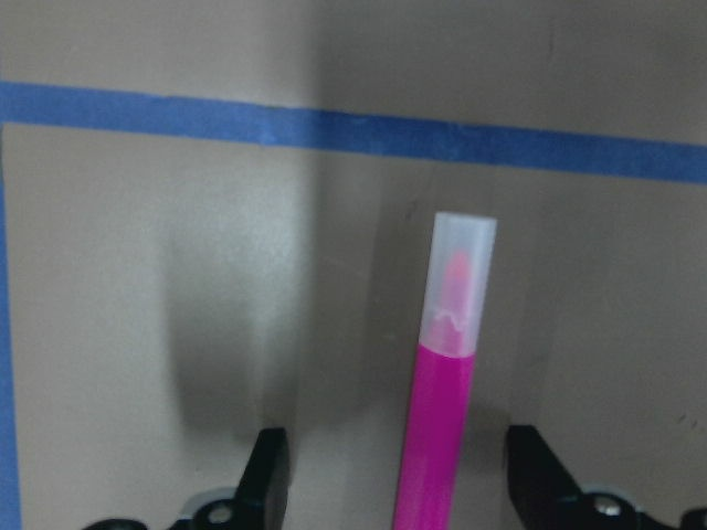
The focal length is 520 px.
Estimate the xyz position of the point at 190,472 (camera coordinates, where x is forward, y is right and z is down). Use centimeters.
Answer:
(15.7, -5.2, 6.4)

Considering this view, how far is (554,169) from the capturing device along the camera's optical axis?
138 millimetres

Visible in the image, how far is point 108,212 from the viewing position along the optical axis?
138 millimetres

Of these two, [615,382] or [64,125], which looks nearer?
[64,125]

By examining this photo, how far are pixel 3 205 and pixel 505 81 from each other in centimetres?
13.6

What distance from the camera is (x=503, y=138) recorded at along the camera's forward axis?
13.6cm

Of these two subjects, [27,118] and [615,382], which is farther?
[615,382]

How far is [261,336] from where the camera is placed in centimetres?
14.7

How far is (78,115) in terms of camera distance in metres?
0.13

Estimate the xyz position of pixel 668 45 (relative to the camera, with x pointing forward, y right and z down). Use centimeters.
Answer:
(13.1, 7.8, -5.6)

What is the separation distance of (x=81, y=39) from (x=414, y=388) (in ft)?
0.42

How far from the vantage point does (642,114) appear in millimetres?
135

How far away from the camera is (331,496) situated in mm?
160

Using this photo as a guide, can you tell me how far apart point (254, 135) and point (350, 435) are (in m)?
0.09

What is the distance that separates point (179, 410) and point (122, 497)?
0.04 meters

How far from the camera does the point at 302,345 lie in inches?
5.83

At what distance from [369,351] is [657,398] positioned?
8.9 cm

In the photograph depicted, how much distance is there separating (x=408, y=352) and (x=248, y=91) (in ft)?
0.28

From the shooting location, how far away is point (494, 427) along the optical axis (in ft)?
0.51

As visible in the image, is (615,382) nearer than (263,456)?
No

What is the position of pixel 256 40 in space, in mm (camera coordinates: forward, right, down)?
(129, -26, -56)
